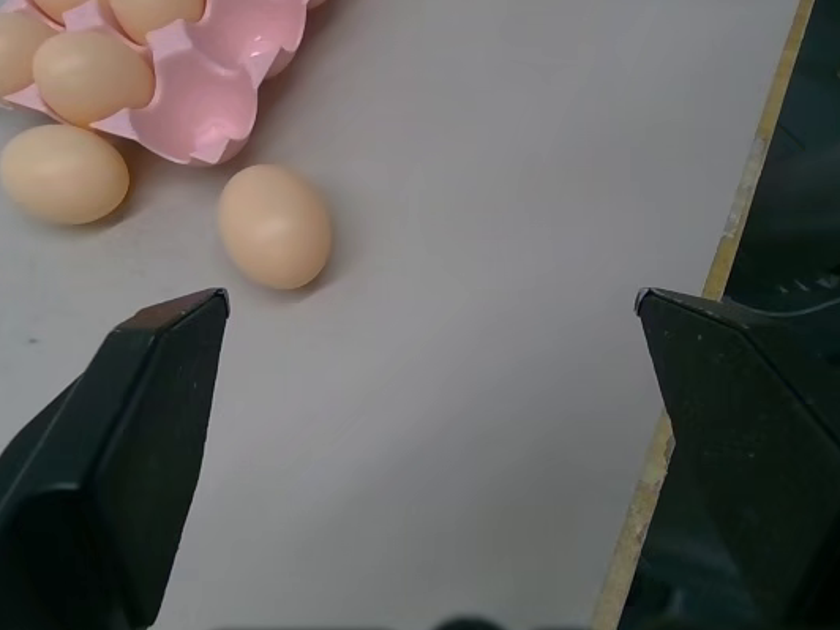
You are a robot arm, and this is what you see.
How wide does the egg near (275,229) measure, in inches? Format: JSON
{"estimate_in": 1.5}

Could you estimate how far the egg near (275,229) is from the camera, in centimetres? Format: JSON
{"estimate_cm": 20.8}

